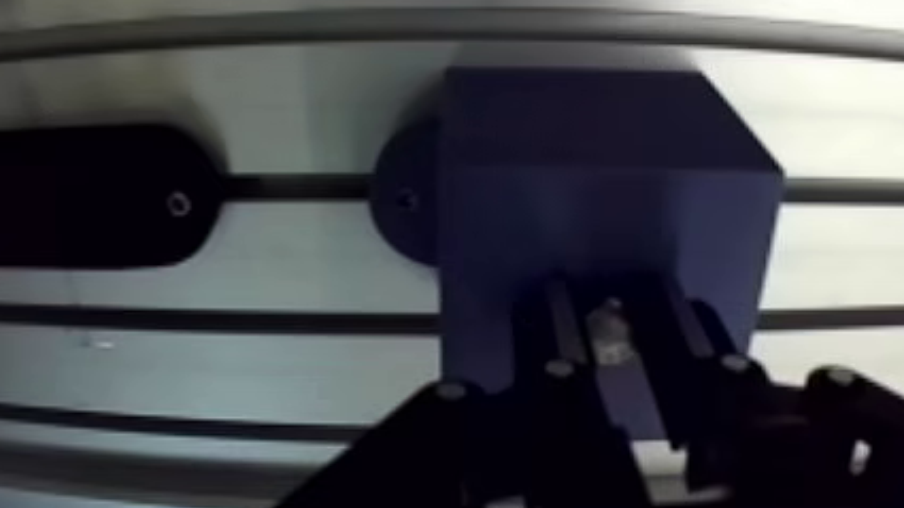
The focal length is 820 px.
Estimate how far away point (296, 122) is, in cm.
23.5
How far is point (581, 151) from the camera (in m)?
0.174
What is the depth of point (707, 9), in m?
0.217
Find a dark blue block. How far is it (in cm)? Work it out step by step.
Location: (609, 177)
Edges: (439, 229), (773, 229)
Size in pixels = 773 - 439 = 334 px
Physical size: about 7.4 cm
Distance = focal length * physical size / size in pixels = 820 * 7.4 / 334 = 18.2 cm
